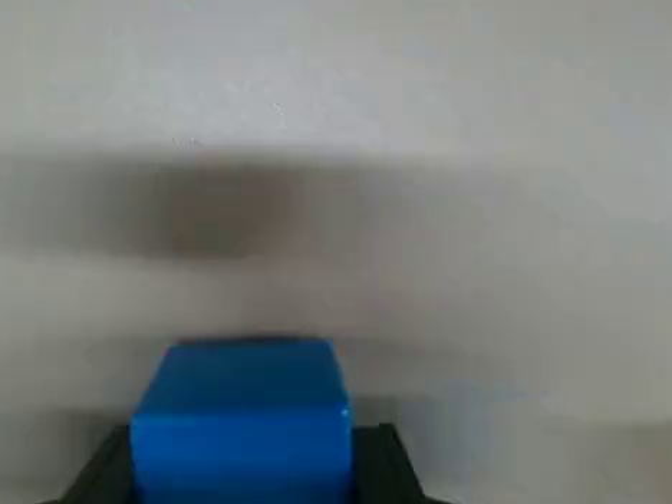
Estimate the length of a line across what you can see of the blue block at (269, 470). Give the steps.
Physical size: about 4.6 cm
Edges: (135, 475), (350, 467)
Size in the image = sqrt((350 - 135)^2 + (475 - 467)^2) = 215 px
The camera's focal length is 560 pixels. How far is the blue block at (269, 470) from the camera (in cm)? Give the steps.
Distance from the camera = focal length * physical size / size in the image = 560 * 4.6 / 215 = 12.0 cm
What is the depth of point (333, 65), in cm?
16.0
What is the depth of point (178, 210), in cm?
16.5
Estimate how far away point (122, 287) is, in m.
0.169
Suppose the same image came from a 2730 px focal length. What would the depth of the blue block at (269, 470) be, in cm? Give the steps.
Distance from the camera = focal length * physical size / size in the image = 2730 * 4.6 / 215 = 58.4 cm
